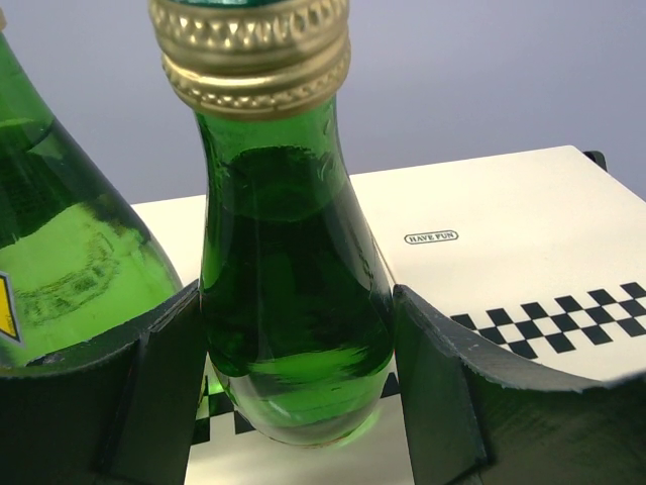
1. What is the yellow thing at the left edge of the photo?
Part of a label or sticker
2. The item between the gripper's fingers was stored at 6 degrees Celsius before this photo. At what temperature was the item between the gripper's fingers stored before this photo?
It was stored at 6 degrees Celsius.
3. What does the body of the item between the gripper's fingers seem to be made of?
It seems to be made of green glass.
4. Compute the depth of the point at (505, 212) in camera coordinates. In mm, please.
309 millimeters
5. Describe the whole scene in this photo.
A gripper with dark fingers is around a green bottle with a gold band near its top, and another green bottle stands to the left. Behind them is a pale surface with a black checkered pattern and a small printed label. The background is a plain grey-blue.
